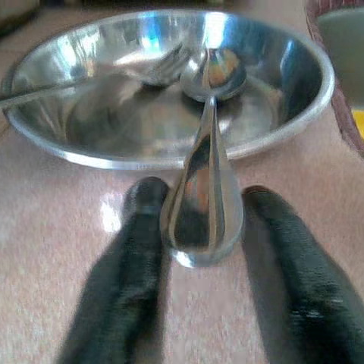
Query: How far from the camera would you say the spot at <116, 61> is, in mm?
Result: 199
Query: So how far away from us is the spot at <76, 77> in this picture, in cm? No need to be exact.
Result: 19
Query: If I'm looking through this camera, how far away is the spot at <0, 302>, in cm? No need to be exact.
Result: 11
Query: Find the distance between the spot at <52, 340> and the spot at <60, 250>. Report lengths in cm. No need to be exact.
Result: 3
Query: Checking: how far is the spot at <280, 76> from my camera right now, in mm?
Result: 180
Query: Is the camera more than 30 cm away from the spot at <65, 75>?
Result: nope
